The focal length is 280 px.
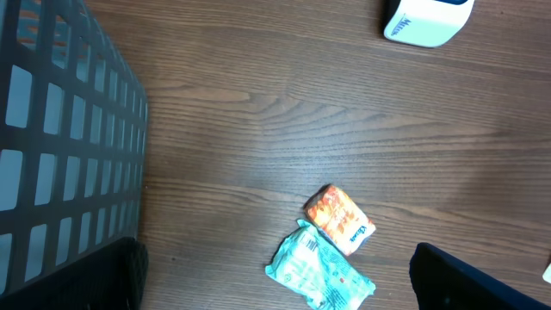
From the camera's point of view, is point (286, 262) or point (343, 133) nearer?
point (286, 262)

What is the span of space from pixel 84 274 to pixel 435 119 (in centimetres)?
42.6

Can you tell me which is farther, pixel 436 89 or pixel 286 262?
pixel 436 89

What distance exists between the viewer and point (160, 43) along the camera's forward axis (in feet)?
1.191

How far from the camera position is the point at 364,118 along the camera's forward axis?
0.379m

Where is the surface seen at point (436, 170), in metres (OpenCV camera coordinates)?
(0.221, 0.020, 0.383)

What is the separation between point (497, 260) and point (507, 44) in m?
0.311

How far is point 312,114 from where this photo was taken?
37.3cm

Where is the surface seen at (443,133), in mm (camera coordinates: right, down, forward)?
(234, -32, 388)

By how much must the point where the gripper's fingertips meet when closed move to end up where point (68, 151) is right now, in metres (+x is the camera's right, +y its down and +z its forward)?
(-0.120, -0.036, 0.065)

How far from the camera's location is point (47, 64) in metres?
0.139

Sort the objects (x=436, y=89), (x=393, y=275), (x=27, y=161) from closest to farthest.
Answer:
(x=27, y=161) < (x=393, y=275) < (x=436, y=89)

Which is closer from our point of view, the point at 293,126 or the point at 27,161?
the point at 27,161

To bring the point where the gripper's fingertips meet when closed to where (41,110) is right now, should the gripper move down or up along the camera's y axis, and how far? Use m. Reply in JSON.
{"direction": "up", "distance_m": 0.056}

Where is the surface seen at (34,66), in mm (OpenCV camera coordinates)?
(-113, -42, 130)

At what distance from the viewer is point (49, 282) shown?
6.2cm

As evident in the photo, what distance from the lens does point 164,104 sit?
35.7cm

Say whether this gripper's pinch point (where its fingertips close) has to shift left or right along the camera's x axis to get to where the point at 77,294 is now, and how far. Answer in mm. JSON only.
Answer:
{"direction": "left", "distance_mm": 47}

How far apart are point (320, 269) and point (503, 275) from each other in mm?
264

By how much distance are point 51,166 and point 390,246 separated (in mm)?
369

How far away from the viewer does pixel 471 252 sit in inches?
14.93

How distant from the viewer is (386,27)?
36.9cm

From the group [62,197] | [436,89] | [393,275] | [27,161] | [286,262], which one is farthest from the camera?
[436,89]

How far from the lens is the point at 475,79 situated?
0.398m

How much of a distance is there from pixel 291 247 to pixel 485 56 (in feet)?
1.279

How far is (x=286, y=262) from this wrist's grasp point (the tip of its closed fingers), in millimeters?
256

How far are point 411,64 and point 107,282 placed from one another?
0.427 meters
